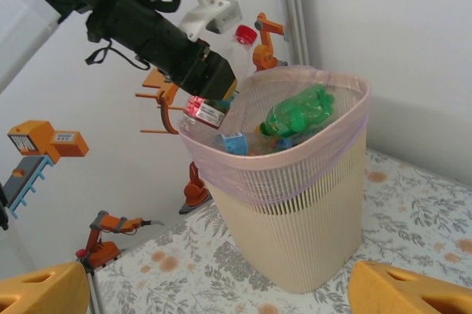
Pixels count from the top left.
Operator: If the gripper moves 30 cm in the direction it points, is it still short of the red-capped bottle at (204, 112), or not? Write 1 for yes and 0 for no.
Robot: 1
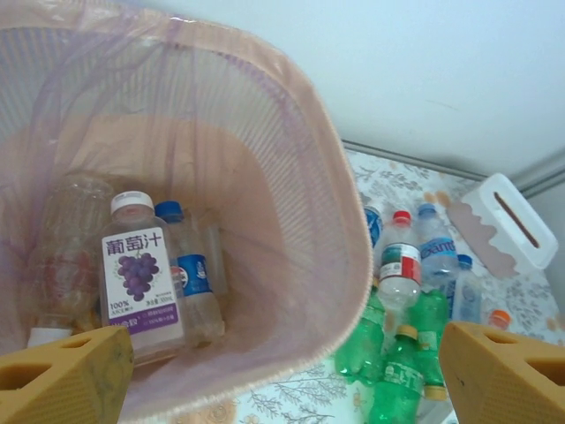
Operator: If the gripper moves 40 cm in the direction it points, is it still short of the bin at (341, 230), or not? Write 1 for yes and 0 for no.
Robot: 0
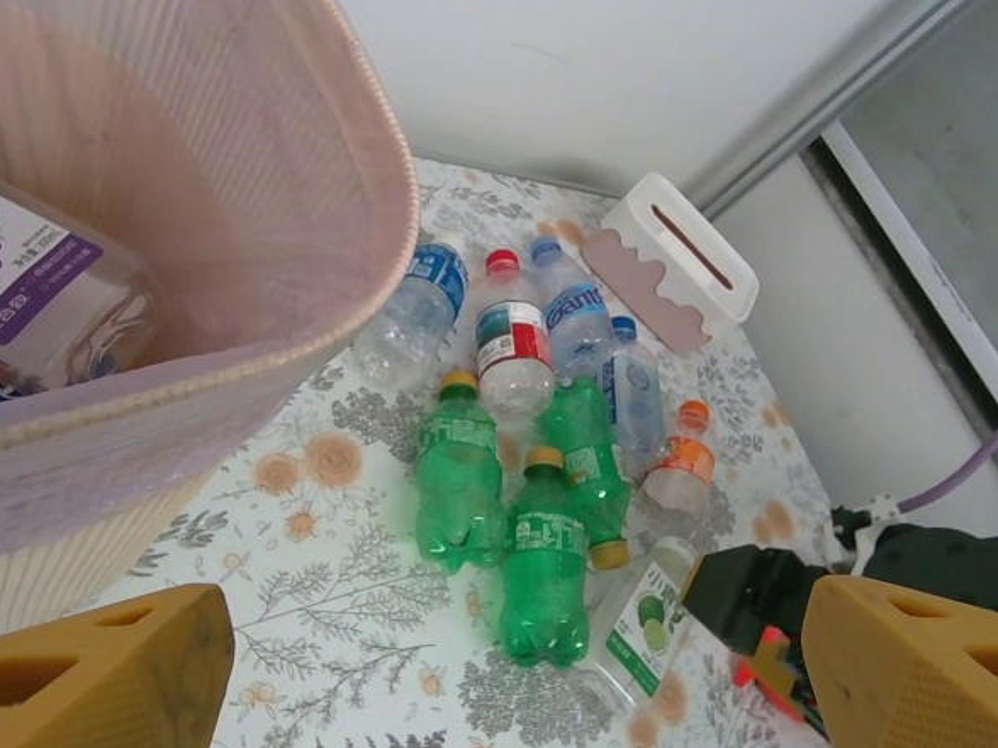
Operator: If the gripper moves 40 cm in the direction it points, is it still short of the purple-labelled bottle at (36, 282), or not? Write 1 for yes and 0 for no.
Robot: 0
